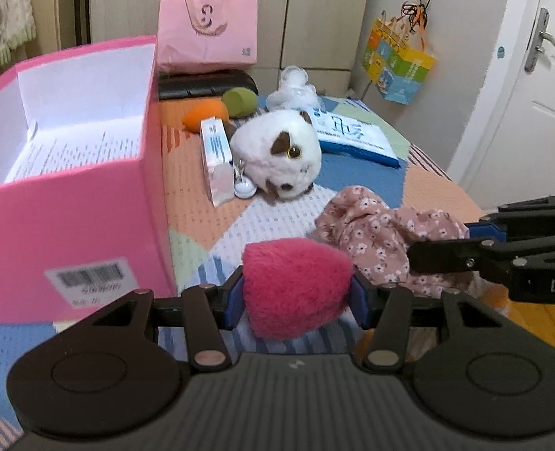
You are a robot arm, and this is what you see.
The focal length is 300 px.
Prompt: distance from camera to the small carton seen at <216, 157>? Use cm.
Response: Approximately 22.5 cm

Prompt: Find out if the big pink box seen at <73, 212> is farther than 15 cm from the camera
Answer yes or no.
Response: No

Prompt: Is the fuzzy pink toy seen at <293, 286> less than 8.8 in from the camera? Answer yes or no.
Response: Yes

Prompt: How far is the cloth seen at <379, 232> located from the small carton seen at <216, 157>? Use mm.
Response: Approximately 136 mm

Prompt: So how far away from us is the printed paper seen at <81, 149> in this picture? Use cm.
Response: Approximately 27.8 cm

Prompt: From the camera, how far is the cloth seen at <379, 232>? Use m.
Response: Approximately 0.162 m

